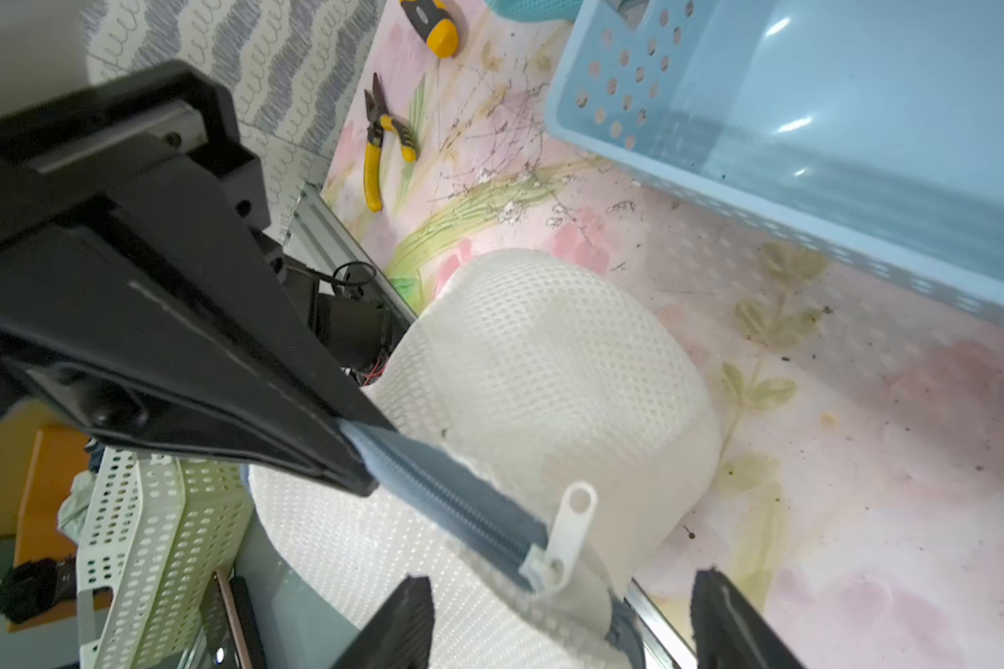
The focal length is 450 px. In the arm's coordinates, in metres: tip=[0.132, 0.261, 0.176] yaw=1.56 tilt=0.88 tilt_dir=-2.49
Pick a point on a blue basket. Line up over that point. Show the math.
Blue basket: pixel (942, 118)
Going straight down, the gripper lands at: (560, 598)
Offset right in the image ≈ 0.092 m
Offset up in the image ≈ 0.160 m
Image right, in the arm's axes = (cos(yaw), sin(yaw)) = (cos(1.56), sin(1.56)) = (0.011, 1.000)
Image up, in the arm's axes = (-sin(yaw), cos(yaw)) = (-1.000, 0.011)
Move = offset right × image right + offset up × image up = 0.092 × (0.011, 1.000) + 0.160 × (-1.000, 0.011) = (-0.159, 0.094) m
New position = tip + move = (0.132, 0.261) + (-0.159, 0.094) = (-0.027, 0.355) m
Length of the move = √((-0.159)² + 0.094²) = 0.185 m
Lined up before moving (within 0.02 m)? 0.185 ≥ 0.02, so no
